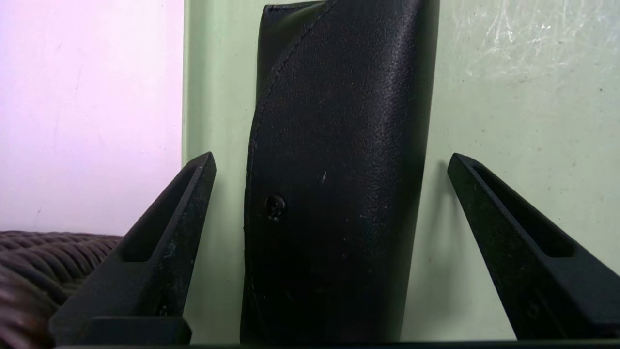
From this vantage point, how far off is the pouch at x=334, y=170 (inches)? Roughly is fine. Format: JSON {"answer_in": 4}
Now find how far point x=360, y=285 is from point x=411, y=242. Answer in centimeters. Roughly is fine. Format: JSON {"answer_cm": 3}
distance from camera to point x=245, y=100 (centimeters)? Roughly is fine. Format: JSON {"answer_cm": 15}
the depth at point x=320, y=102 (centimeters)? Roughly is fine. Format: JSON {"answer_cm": 11}
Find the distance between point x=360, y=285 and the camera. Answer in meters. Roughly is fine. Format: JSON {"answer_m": 0.11}
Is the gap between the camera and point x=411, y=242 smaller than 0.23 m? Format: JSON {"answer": true}
